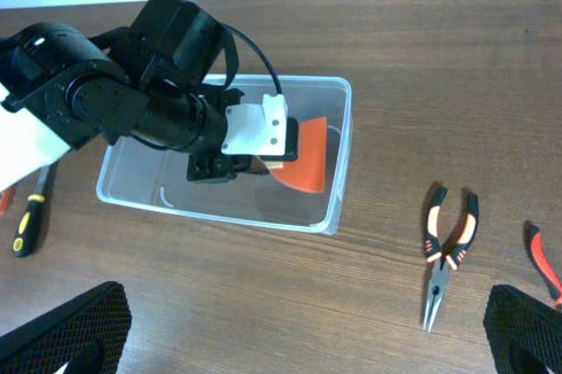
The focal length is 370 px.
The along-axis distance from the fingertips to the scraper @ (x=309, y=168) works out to 0.349 m.
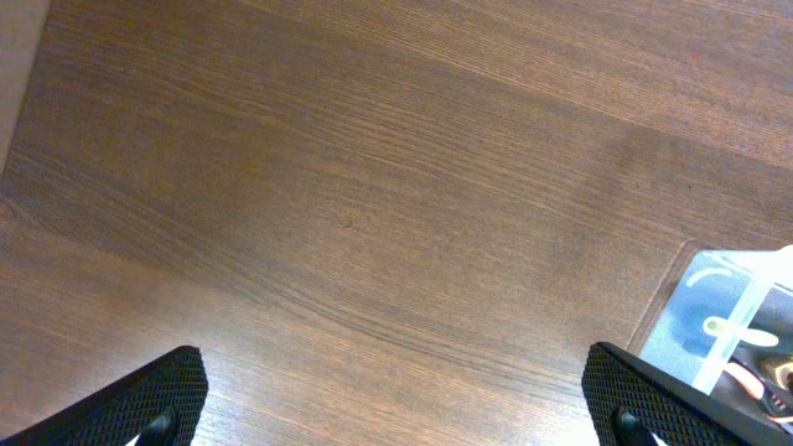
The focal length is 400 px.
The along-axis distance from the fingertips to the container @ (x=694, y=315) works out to 0.221 m.
